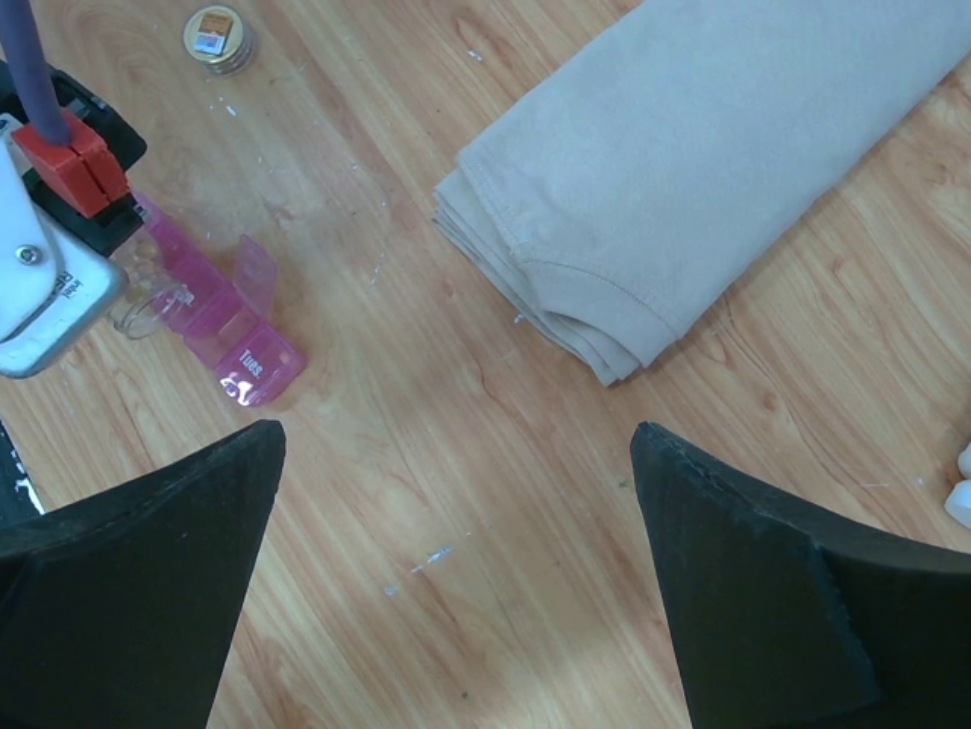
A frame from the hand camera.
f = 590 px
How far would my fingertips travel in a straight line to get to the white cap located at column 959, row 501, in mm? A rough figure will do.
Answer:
270 mm.
